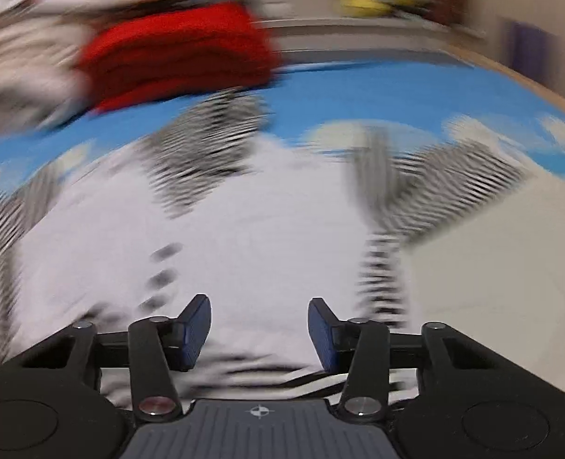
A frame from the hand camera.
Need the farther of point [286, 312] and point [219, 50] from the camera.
Point [219, 50]

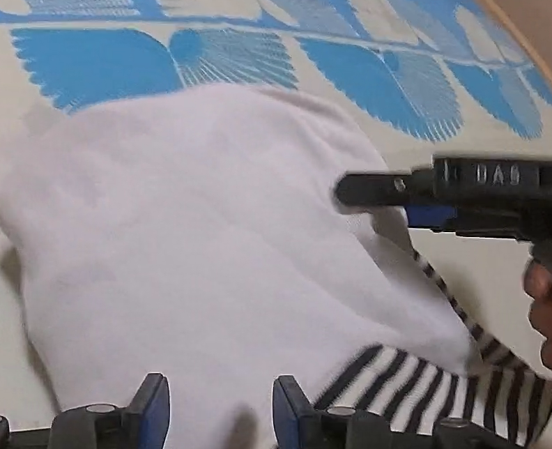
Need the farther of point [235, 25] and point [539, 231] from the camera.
Point [235, 25]

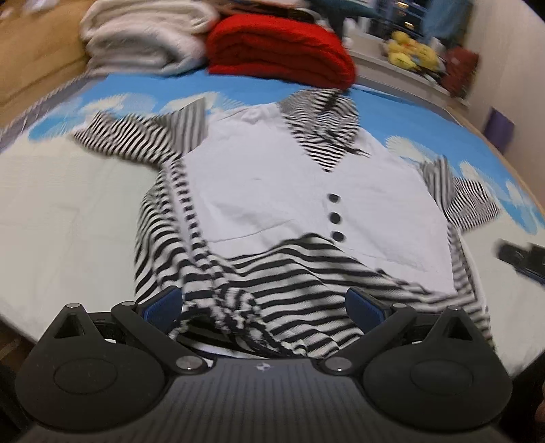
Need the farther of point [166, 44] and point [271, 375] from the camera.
Point [166, 44]

